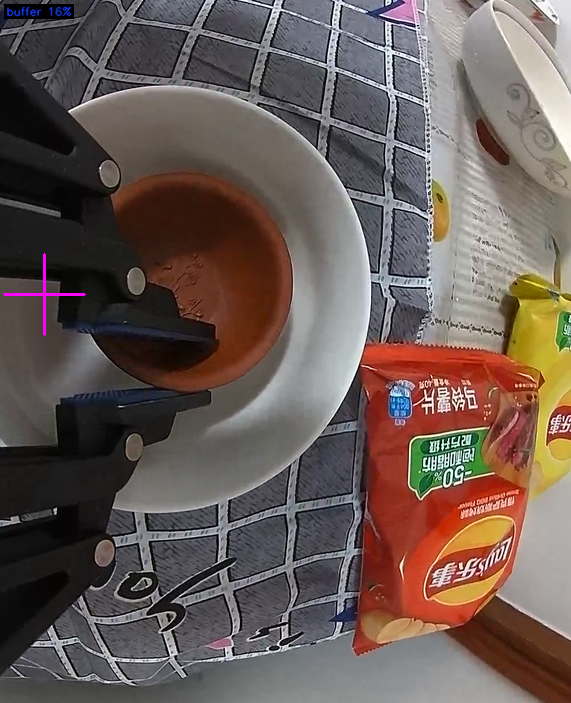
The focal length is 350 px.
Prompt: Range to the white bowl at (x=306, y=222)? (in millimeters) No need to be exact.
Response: 106

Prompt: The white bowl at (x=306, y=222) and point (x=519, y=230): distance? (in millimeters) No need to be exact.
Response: 231

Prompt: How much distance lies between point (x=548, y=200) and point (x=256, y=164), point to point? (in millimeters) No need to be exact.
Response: 323

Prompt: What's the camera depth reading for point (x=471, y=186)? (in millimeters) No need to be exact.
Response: 201

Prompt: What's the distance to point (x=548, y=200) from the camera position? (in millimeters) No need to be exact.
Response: 249

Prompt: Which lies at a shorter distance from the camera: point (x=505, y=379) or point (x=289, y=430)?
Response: point (x=289, y=430)

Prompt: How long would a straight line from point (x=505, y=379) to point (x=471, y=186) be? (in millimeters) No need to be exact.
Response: 141

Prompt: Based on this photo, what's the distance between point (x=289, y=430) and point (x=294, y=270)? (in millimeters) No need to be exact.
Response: 52

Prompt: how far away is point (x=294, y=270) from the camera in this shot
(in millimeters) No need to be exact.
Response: 114

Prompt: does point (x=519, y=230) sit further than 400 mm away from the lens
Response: no

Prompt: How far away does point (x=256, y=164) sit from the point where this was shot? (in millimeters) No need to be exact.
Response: 98

